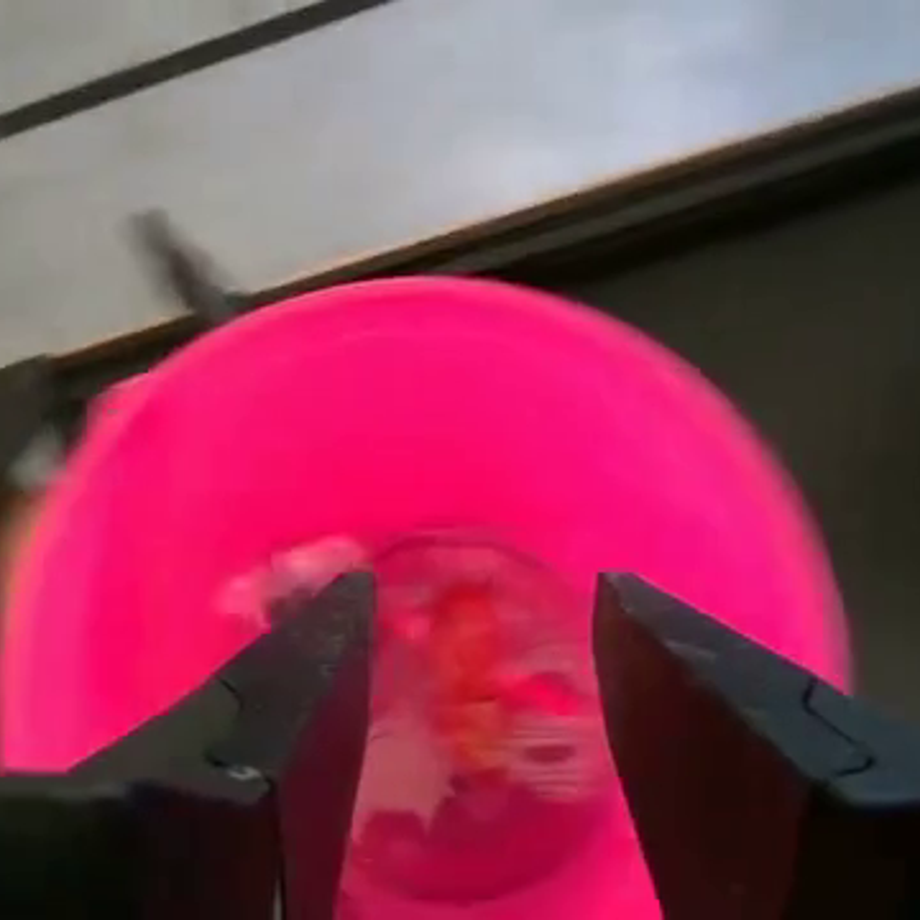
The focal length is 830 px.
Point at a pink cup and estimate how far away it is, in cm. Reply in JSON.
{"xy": [405, 407], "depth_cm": 17.9}
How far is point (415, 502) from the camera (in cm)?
19.2
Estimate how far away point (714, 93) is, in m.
1.23
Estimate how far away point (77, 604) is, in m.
0.17
